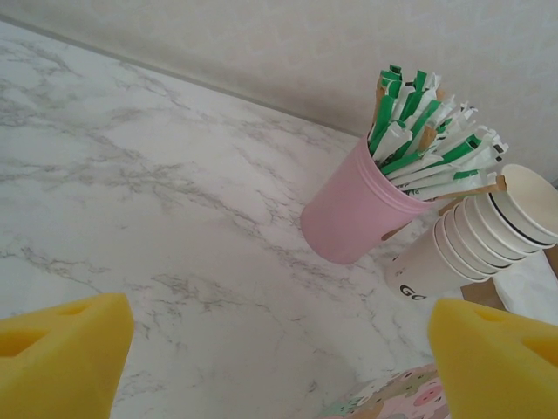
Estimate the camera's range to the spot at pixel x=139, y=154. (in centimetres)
About 43.1 centimetres.
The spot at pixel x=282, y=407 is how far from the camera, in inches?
About 13.2 inches.
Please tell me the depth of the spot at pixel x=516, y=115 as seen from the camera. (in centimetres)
About 64.1 centimetres from the camera.
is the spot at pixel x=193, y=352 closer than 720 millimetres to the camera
yes
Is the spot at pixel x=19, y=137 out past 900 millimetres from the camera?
no
